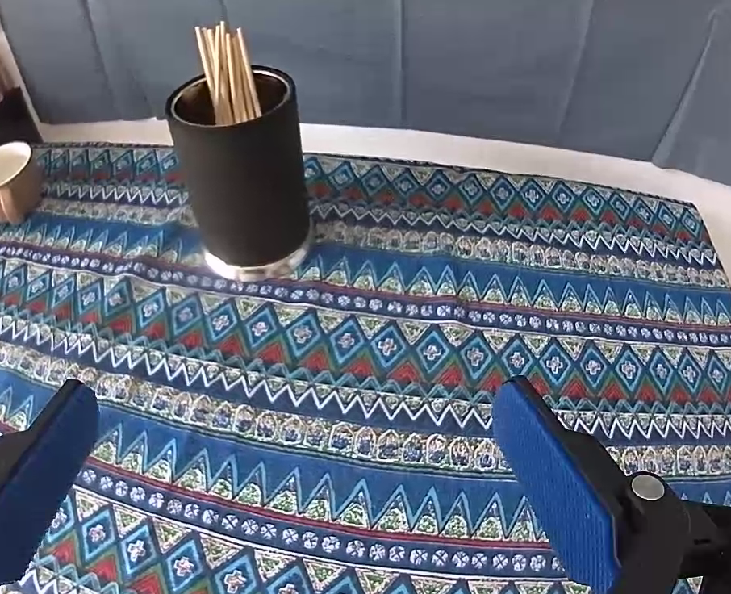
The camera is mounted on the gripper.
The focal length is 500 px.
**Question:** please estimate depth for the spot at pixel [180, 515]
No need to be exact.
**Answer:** 12 in

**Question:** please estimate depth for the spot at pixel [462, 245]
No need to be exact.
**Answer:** 19 in

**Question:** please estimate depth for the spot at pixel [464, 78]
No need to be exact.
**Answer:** 20 in

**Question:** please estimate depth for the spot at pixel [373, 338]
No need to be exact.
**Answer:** 16 in

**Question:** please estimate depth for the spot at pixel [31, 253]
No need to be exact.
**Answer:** 18 in

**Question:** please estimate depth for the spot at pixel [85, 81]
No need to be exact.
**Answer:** 23 in

